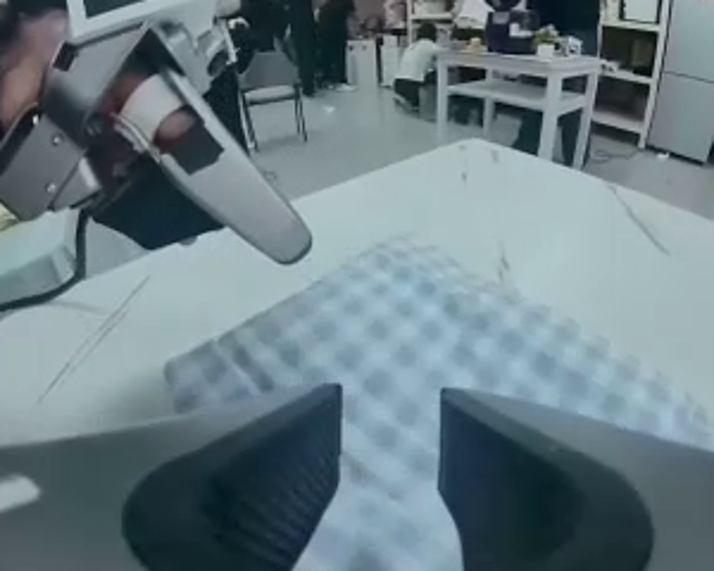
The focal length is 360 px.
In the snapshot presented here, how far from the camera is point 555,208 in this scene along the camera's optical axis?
1.201 ft

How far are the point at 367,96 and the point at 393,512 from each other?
4.724 m

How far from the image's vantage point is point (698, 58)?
159.2 cm

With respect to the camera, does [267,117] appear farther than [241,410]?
Yes

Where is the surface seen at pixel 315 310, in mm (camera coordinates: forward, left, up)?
(281, 32, -20)

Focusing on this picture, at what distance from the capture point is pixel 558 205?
1.215 ft

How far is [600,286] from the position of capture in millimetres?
266

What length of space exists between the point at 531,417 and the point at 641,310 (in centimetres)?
24.1

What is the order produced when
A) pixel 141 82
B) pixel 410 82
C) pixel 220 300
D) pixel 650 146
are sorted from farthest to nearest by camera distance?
1. pixel 410 82
2. pixel 650 146
3. pixel 220 300
4. pixel 141 82

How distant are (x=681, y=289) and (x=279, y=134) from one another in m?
3.437

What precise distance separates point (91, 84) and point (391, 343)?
223mm

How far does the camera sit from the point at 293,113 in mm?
3811

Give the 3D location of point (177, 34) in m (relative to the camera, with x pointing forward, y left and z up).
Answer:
(0.128, 0.084, 0.107)

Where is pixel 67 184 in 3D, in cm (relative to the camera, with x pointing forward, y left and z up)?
(14.3, 13.8, 4.1)

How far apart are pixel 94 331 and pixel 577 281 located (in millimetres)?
420

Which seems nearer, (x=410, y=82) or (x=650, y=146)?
(x=650, y=146)

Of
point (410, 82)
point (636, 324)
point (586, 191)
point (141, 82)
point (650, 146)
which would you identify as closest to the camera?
point (141, 82)

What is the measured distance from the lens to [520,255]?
0.312 m

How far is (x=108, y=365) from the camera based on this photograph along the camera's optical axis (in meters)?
0.261

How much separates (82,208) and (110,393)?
0.452 ft

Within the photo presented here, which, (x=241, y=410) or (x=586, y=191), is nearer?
(x=241, y=410)

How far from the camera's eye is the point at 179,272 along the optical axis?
1.128 ft

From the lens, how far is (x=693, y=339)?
207 millimetres
